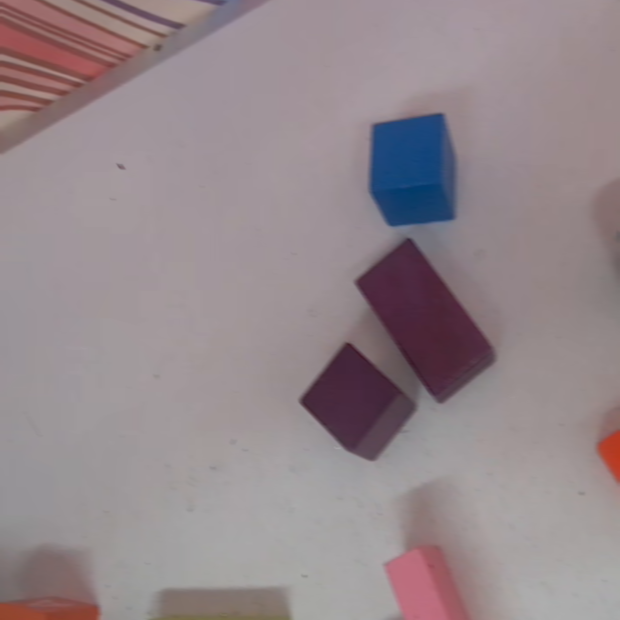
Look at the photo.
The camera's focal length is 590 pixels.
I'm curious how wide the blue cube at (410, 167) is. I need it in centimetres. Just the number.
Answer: 3.5
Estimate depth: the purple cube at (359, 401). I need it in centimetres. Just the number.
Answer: 22.4
